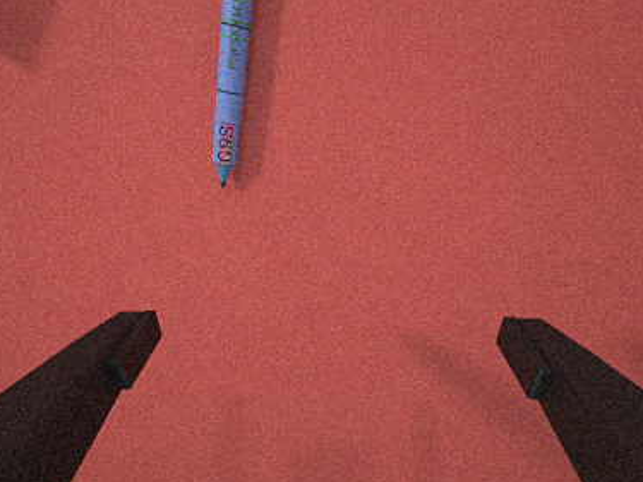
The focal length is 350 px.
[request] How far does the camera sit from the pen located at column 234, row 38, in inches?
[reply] About 4.0 in.
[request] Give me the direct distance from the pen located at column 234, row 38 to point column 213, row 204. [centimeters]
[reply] Just about 5.7 cm.
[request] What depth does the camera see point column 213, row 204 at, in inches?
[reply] Approximately 5.3 in.
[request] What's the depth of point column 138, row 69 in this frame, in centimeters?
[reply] 11.4 cm or so.
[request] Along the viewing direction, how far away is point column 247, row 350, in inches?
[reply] Point column 247, row 350 sits about 6.6 in away.
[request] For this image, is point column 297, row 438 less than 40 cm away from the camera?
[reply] Yes
